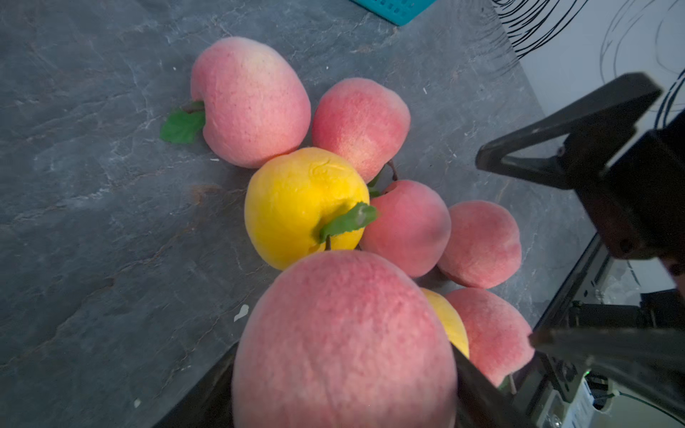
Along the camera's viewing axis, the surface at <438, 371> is 66 millimeters out.
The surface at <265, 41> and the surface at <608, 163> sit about 278 millimeters from each other.
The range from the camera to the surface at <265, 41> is 224 millimeters.
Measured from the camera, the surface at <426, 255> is 171 millimeters away.
